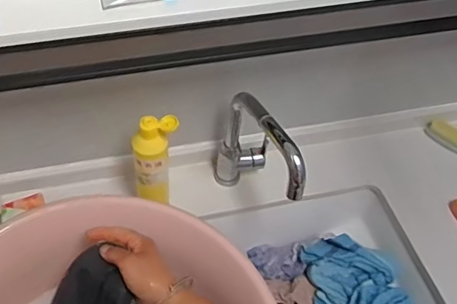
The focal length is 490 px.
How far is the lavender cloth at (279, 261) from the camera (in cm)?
89.3
